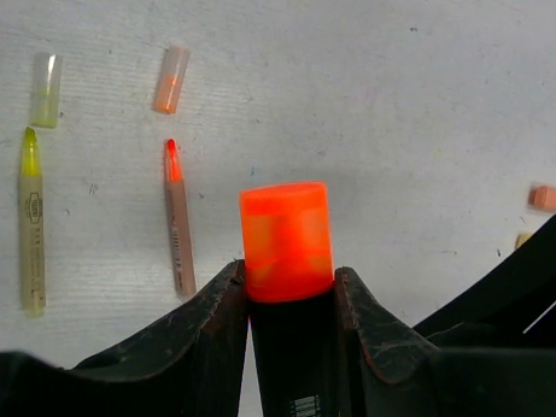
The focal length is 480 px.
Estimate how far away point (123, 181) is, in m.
0.288
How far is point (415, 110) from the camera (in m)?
0.392
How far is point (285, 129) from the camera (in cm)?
33.6
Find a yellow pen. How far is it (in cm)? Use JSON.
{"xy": [30, 224], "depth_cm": 25.8}
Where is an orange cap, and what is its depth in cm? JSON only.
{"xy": [285, 240], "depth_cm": 13.4}
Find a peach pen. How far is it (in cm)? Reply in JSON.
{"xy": [180, 219], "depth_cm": 30.1}
